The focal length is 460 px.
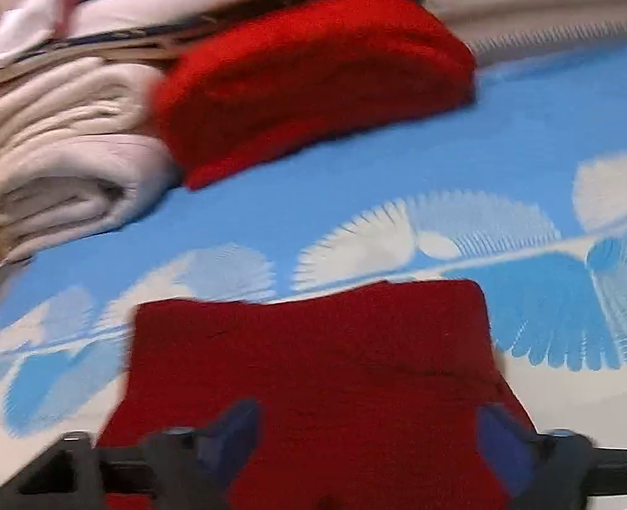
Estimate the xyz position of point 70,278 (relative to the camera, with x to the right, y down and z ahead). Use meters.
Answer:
(-0.459, 0.033, 0.790)

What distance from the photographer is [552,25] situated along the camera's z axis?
3.392 feet

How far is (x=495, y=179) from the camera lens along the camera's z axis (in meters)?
0.528

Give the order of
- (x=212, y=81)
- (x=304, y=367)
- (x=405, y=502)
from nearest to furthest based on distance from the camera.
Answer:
1. (x=405, y=502)
2. (x=304, y=367)
3. (x=212, y=81)

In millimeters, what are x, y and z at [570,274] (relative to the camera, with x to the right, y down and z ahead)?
(217, 13, 353)

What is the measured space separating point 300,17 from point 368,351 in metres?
0.671

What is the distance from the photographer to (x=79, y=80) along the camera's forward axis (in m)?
0.842

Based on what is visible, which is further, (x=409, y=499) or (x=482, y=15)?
(x=482, y=15)

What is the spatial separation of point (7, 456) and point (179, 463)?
52.5 cm

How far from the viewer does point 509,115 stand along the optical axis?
0.685 meters

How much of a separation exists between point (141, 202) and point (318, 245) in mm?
495

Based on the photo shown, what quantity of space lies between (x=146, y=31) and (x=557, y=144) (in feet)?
2.578

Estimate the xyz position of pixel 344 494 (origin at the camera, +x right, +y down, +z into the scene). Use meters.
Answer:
(0.012, 0.111, 0.197)

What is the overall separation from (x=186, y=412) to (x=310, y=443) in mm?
94

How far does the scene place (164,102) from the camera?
807mm

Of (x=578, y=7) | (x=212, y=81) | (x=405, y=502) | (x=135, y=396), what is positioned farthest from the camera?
(x=578, y=7)

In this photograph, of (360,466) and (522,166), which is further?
(522,166)

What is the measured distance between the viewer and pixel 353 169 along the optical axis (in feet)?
2.293

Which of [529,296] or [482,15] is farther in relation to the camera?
[482,15]

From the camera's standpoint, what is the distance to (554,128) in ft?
1.947

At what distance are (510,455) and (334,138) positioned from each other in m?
0.799

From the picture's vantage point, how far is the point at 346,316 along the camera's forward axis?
292 mm

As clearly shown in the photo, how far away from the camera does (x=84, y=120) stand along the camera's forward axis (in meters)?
0.870
